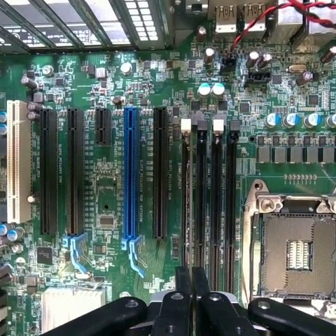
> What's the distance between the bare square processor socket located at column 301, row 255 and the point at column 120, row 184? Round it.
Going straight from the bare square processor socket located at column 301, row 255 to the point at column 120, row 184 covers 14cm.
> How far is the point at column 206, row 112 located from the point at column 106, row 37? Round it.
Straight-line distance, the point at column 206, row 112 to the point at column 106, row 37: 8cm.
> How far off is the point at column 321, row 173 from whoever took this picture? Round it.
The point at column 321, row 173 has a depth from the camera of 19cm.
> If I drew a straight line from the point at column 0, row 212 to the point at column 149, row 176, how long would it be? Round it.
Between the point at column 0, row 212 and the point at column 149, row 176, the distance is 12cm.
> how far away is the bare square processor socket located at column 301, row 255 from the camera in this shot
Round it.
The distance between the camera and the bare square processor socket located at column 301, row 255 comes out to 19cm.
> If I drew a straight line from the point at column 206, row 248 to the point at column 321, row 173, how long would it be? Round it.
The point at column 321, row 173 lies at a distance from the point at column 206, row 248 of about 9cm.
